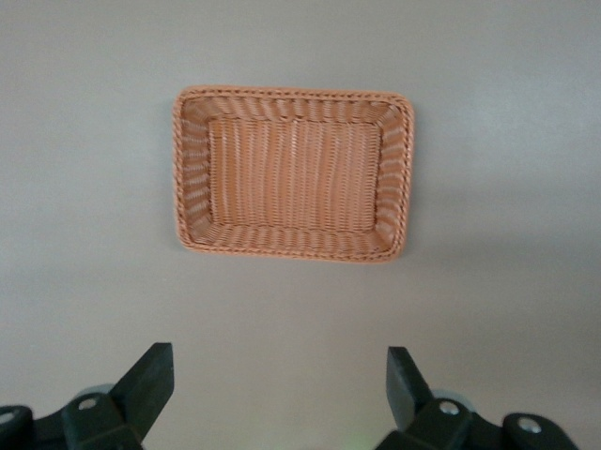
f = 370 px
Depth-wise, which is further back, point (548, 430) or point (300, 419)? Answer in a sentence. In this photo, of point (548, 430) and point (300, 419), the more distant one is point (300, 419).
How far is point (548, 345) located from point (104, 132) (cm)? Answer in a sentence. From point (548, 345) to point (104, 132) it is 82.4 cm.
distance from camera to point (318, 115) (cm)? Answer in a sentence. The range from the camera to point (318, 115) is 55.4 cm.
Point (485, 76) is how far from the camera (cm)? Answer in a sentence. The image puts point (485, 76) at a depth of 54.4 cm.
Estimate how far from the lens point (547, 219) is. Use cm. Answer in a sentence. In camera coordinates, point (547, 219) has a depth of 57.5 cm.
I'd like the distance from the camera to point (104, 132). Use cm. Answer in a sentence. Point (104, 132) has a depth from the camera of 59.4 cm.
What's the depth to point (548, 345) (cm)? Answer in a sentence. The image puts point (548, 345) at a depth of 61.1 cm.
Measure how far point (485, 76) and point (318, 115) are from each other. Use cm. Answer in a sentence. The distance separating point (485, 76) and point (318, 115) is roughly 25.7 cm.
